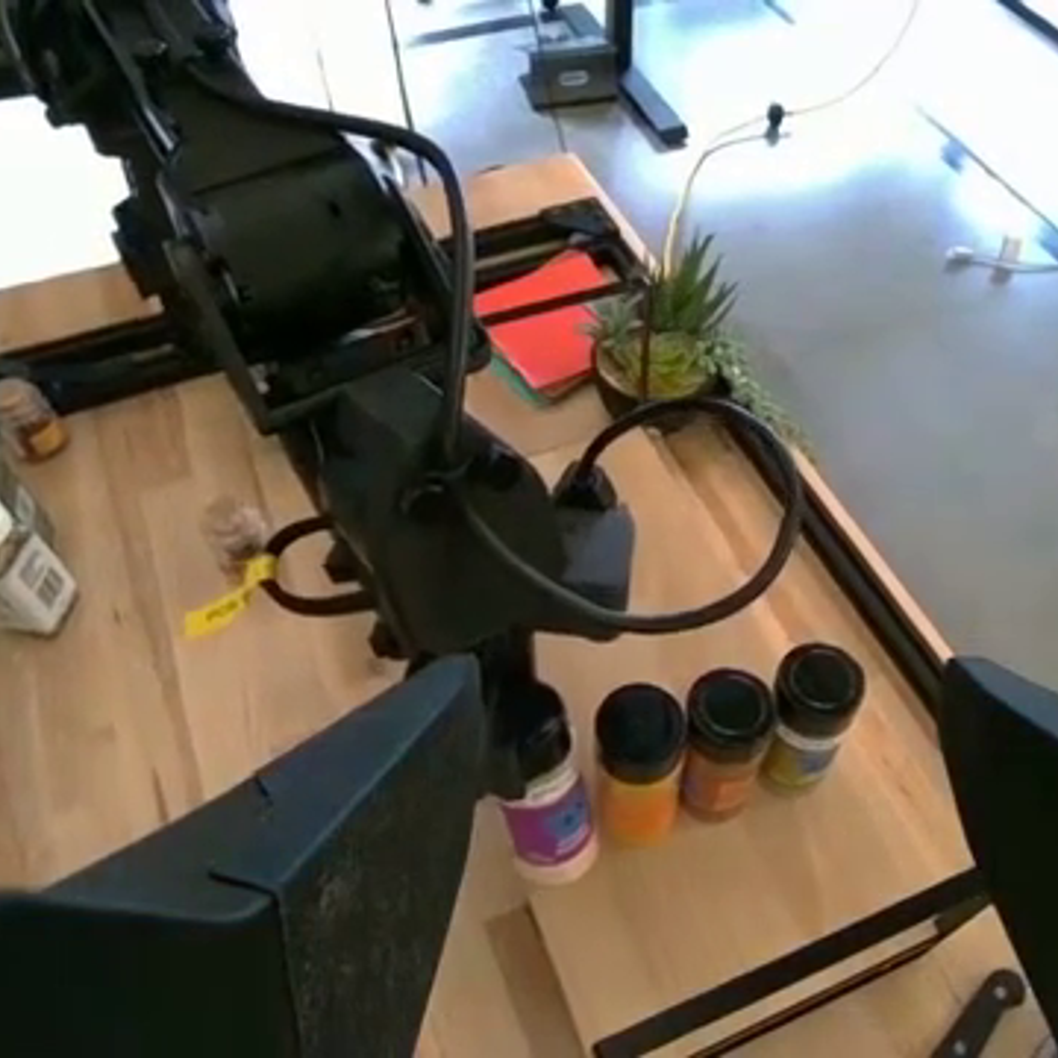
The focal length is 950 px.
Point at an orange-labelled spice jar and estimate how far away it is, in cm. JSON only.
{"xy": [639, 718], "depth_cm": 45.8}
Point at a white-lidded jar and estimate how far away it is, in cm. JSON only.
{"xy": [16, 583], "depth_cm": 60.6}
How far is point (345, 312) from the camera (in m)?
0.313
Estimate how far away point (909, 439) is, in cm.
189.3
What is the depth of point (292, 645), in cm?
65.7
